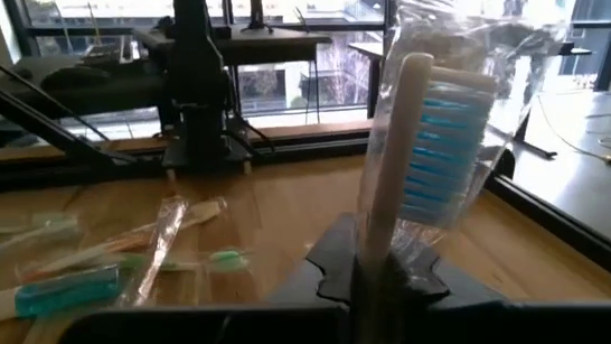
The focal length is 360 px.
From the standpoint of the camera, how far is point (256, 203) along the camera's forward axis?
1.519 feet

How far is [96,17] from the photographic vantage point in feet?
9.721

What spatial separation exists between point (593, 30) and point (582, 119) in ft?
4.491

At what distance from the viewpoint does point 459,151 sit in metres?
0.077

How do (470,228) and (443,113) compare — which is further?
(470,228)

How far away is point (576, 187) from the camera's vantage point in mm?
2244

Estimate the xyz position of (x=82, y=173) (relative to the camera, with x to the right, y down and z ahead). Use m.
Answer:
(-0.309, 0.001, 0.521)

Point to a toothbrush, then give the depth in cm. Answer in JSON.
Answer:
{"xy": [420, 152], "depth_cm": 7.8}

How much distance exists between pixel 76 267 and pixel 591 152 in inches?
134.90

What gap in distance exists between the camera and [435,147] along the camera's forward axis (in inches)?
3.05

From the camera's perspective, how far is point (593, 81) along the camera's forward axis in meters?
4.139

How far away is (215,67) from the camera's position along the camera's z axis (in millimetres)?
494

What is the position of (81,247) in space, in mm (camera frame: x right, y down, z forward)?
(-230, 77, 388)

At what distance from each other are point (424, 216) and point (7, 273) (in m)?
0.414

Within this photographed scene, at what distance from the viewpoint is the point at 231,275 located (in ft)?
1.125

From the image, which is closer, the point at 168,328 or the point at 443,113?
the point at 168,328

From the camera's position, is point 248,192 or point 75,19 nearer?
point 248,192

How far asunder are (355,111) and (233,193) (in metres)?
3.047
